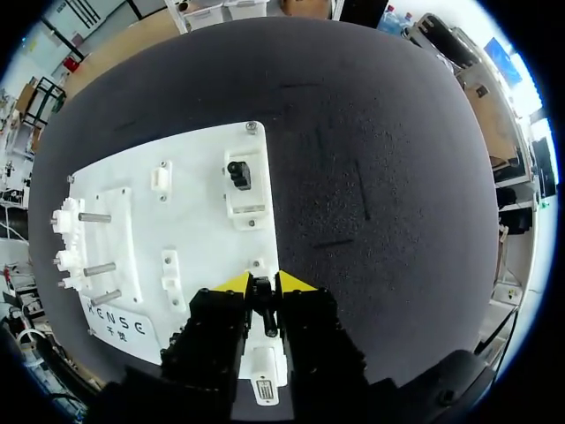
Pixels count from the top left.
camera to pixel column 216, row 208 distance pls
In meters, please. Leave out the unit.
0.146
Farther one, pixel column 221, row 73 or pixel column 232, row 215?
pixel column 221, row 73
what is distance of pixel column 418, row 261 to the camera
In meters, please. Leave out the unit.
0.148
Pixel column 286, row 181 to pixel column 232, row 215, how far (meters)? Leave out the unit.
0.055
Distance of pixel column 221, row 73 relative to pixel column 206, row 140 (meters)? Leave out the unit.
0.093
